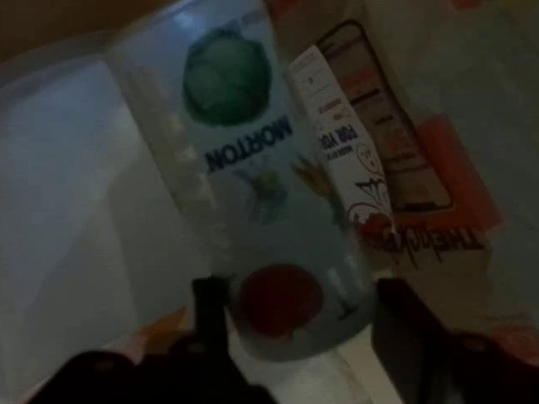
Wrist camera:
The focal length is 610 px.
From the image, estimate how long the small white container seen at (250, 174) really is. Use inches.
3.6 inches
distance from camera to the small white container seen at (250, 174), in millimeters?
147 millimeters
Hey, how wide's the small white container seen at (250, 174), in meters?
0.039 meters
